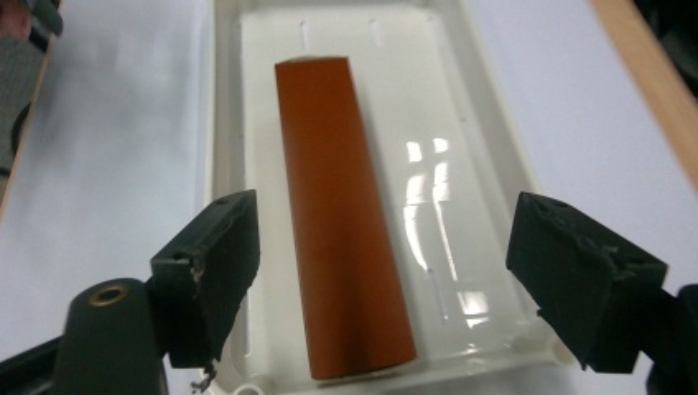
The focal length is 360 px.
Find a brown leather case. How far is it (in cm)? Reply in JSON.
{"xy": [359, 341], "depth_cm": 16.1}
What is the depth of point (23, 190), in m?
0.24
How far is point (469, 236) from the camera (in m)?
0.25
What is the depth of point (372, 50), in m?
0.31
